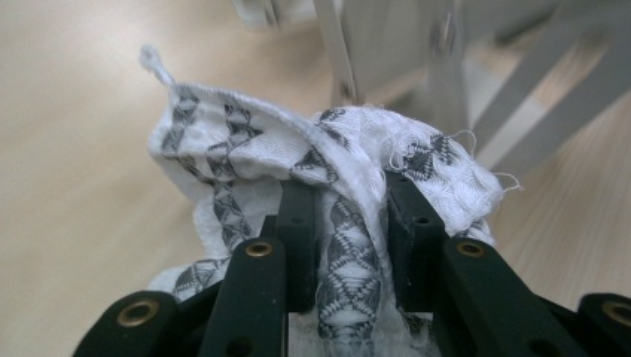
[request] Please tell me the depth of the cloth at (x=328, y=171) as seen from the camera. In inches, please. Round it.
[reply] It's 4 in away.
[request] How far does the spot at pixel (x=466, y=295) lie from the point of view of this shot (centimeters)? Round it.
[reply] The depth is 6 cm.
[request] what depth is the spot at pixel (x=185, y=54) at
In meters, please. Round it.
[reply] Its depth is about 0.24 m.
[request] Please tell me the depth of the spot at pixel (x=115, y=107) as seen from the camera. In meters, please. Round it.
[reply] It's 0.21 m away.
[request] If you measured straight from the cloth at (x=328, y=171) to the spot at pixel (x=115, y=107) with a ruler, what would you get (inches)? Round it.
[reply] Somewhere around 7 in.
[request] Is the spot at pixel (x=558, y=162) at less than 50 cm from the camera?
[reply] Yes
